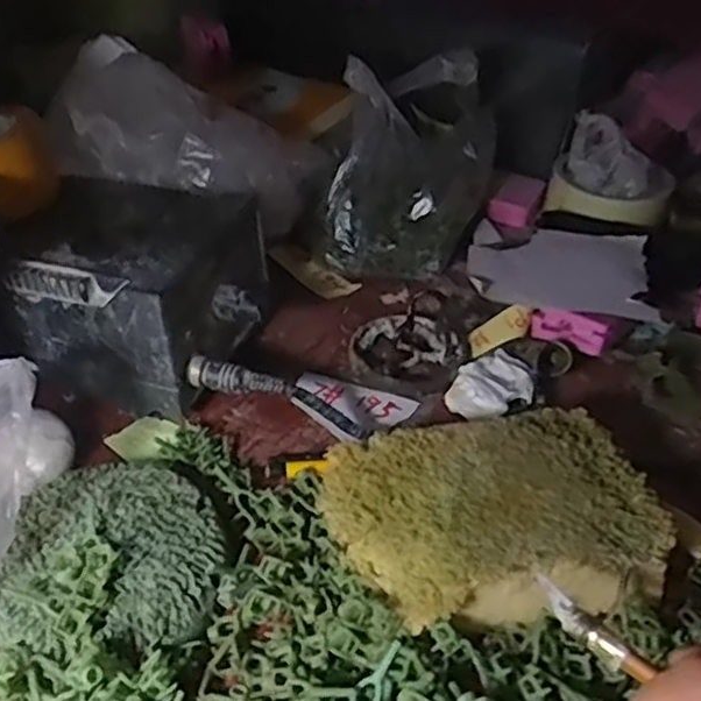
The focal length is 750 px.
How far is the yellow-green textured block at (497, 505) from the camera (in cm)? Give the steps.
Opposite edges: (339, 546), (660, 498)
Real size ~ 14.8 cm
Apparent size = sqrt((660 - 339)**2 + (546 - 498)**2) = 325 px
Depth = focal length * real size / apparent size = 750 * 14.8 / 325 = 34.2 cm
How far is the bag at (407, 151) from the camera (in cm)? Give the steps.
Opposite edges: (426, 60), (426, 279)
Real size ~ 15.5 cm
Apparent size = 279 - 60 = 219 px
Depth = focal length * real size / apparent size = 750 * 15.5 / 219 = 53.1 cm
